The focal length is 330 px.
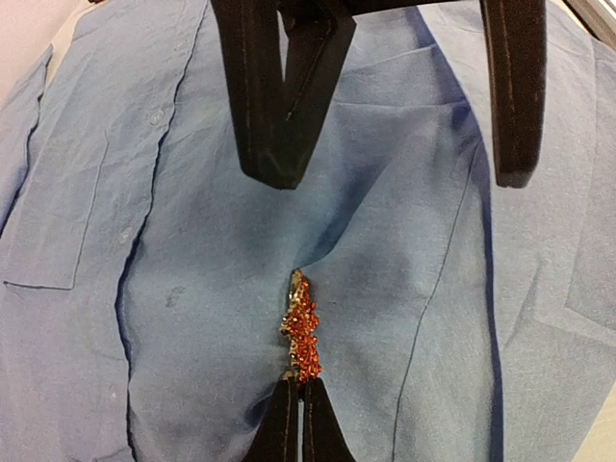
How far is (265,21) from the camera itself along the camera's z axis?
0.06m

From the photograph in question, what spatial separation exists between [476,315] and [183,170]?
0.533 ft

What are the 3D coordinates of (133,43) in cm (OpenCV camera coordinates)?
(-16.5, -18.1, 26.4)

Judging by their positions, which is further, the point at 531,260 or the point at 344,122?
the point at 344,122

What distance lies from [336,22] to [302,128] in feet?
0.16

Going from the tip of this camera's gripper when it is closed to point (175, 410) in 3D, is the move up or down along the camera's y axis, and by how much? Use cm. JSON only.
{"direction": "down", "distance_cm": 2.9}

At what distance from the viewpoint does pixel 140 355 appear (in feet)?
0.45

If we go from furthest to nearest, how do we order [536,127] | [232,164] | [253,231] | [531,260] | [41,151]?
[41,151] → [232,164] → [253,231] → [531,260] → [536,127]

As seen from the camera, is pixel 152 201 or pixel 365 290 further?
pixel 152 201

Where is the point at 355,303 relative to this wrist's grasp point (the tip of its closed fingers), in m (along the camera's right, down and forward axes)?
(0.021, -0.024, 0.024)

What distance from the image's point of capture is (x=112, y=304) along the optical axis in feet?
0.51

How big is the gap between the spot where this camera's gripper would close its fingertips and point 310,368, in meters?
0.009

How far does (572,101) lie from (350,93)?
0.403ft

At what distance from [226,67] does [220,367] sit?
11.1 cm

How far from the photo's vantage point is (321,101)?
84 millimetres

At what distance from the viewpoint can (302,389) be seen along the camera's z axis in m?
0.09

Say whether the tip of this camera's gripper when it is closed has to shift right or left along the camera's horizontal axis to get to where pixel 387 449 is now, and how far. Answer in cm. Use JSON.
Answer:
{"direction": "right", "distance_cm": 3.2}

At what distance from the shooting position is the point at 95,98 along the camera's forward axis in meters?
0.24

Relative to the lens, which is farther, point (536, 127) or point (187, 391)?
point (187, 391)

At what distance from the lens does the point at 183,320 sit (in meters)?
0.14

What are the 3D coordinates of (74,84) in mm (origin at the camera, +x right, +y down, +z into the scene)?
(-240, -151, 271)

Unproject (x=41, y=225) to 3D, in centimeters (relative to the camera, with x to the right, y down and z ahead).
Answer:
(-19.5, 0.0, 19.6)

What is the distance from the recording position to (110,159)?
0.20 m

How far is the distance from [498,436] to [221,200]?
160mm

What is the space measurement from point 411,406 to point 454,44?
192 millimetres

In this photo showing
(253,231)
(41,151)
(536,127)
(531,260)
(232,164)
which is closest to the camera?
(536,127)

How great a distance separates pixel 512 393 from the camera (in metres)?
0.09
